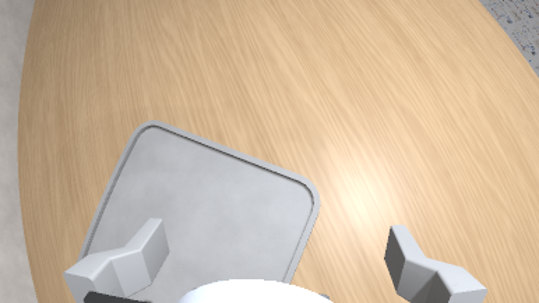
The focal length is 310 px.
how much distance between gripper fingers and the tray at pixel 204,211
Measure in mm.
About 215 mm from the tray.

how far left right up down to get on point 83,239
Measure in mm.
It needs 266 mm left and 124 mm down.

Give the lateral move that would center the gripper on point 341,140. Measure in mm.
58 mm right.

aligned with point 312,98 within 20 mm? Reply YES or NO.
NO

Compute the distance along the gripper's forward axis from the finger tips to point 312,98. Measure in mm.
Still 258 mm.

Along the direction of approach, how far does point 83,239 lie ahead of the tips? Measure in mm.
154 mm or so.

